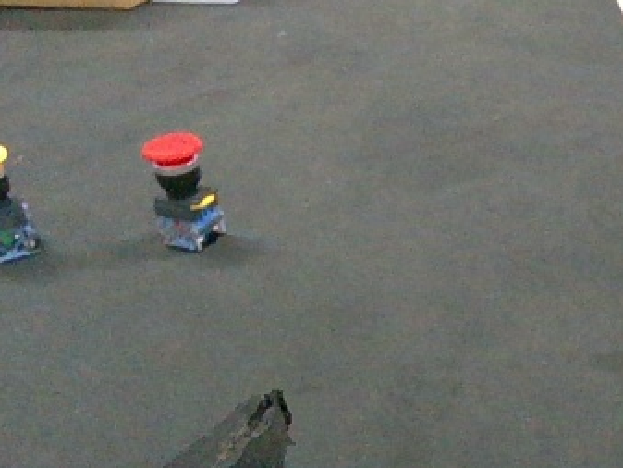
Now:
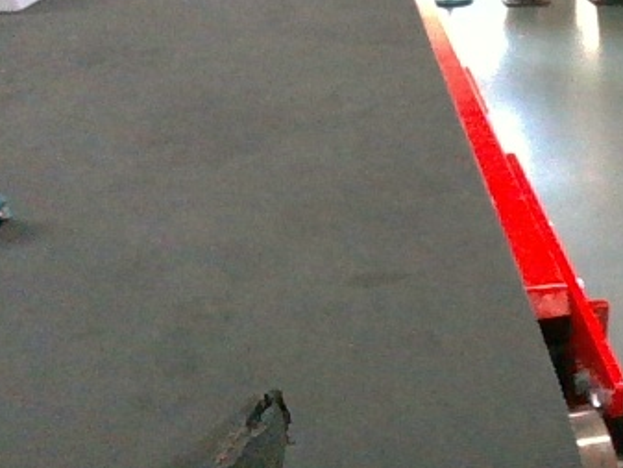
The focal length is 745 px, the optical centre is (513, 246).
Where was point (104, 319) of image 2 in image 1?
[321, 372]
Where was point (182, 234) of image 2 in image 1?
[399, 272]
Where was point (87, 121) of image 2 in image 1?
[297, 126]
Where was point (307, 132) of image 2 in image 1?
[523, 159]
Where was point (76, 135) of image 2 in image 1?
[287, 142]
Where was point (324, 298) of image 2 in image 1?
[564, 379]
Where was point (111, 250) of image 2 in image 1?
[326, 284]
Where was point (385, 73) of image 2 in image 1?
[600, 96]
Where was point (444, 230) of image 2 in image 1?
out of view
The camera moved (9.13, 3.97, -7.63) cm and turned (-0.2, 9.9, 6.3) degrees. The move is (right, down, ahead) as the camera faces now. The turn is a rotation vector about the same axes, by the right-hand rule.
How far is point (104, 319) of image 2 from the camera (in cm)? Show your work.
Same point in image 1: (321, 372)
Lens distortion: small
Without the rotation = (321, 372) rotated by (0.2, -9.9, -6.3) degrees = (193, 406)
Disparity in x = 193 − 104 = 89 px
Pixels from centre = 193 − 513 = -320 px
Depth = (focal length × move right − pixels from centre × move ahead) / disparity = (745 × 9.13 − (-320) × (-7.63)) / 89 = (6801.85 − 2441.6) / 89 = 4360.25 / 89 = 49.0 cm
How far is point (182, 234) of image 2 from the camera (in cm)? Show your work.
Same point in image 1: (399, 272)
Lens distortion: small
Without the rotation = (399, 272) rotated by (0.2, -9.9, -6.3) degrees = (266, 291)
Disparity in x = 266 − 182 = 84 px
Pixels from centre = 266 − 513 = -247 px
Depth = (focal length × move right − pixels from centre × move ahead) / disparity = (745 × 9.13 − (-247) × (-7.63)) / 84 = (6801.85 − 1884.61) / 84 = 4917.24 / 84 = 58.5 cm
